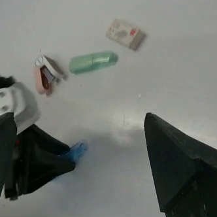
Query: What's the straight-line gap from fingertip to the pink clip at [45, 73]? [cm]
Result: 31.0 cm
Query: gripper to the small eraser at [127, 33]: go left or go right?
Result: right
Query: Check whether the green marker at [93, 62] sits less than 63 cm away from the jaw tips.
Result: yes
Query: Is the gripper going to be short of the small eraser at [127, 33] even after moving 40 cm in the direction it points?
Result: no
